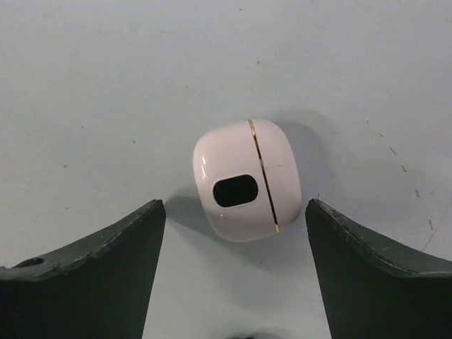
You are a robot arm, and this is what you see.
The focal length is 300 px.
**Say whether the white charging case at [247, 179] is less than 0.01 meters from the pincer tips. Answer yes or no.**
No.

